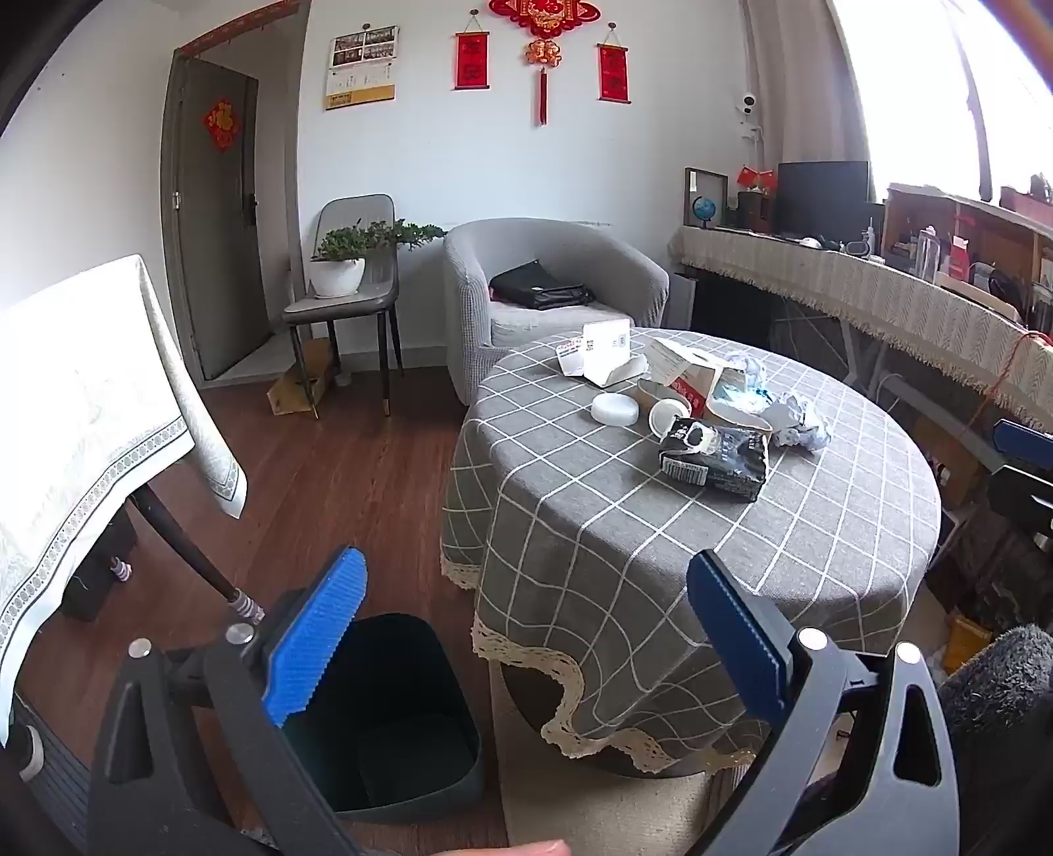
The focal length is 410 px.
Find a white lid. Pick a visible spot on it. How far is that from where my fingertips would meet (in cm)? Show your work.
Where the fingertips would meet: pixel (523, 542), depth: about 13.1 cm
White lid: pixel (614, 410), depth: about 31.5 cm
Ahead = object depth - fingertip depth = 31.5 - 13.1 = 18.4 cm
Right of the fingertips: about 7.2 cm
Down from the fingertips: about -5.5 cm
Distance = sqrt(ahead^2 + right^2 + down^2) = sqrt(18.4^2 + 7.2^2 + (-5.5)^2) = 20.5 cm
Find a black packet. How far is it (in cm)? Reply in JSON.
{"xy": [721, 458], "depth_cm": 23.6}
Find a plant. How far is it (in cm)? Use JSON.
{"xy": [343, 277], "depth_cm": 128.5}
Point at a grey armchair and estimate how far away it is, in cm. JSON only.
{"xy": [622, 274], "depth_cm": 129.9}
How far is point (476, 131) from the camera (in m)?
1.340
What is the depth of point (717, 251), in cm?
137.4
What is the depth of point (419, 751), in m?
0.472
